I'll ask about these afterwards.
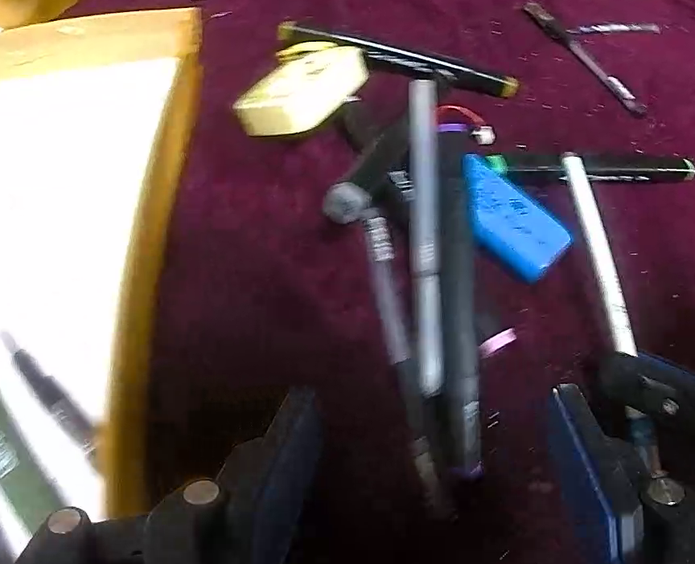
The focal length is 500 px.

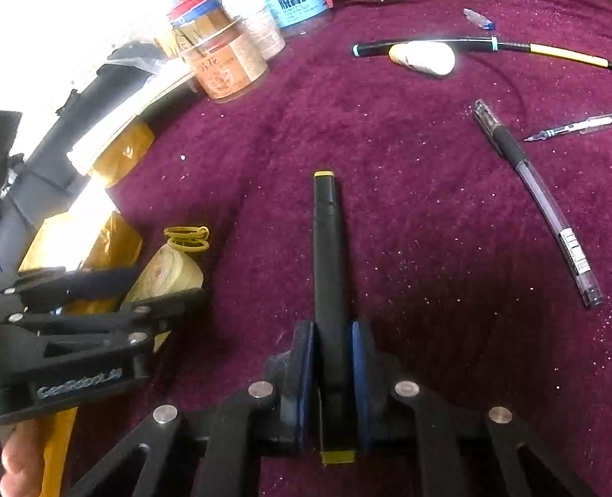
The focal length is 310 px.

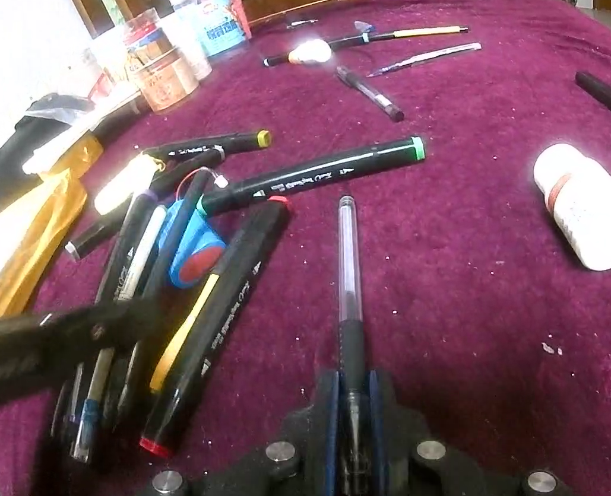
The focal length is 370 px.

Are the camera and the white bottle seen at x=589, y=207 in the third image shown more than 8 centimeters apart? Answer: yep
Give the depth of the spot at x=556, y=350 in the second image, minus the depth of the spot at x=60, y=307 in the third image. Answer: -15.2 centimeters
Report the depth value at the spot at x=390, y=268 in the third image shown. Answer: 15.7 centimeters
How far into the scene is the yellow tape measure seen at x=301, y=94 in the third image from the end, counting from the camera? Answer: 22.7 centimeters
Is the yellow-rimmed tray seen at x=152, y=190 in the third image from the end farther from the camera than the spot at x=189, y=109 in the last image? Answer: nope
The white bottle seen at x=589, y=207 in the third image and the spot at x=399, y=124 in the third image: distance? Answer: 15.8 centimeters
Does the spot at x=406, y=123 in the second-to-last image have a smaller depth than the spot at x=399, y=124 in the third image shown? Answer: yep
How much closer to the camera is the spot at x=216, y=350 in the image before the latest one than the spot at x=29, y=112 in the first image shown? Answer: 8.6 centimeters
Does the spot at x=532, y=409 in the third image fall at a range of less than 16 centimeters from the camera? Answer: yep
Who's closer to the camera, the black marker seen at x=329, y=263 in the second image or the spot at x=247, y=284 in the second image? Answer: the black marker seen at x=329, y=263 in the second image
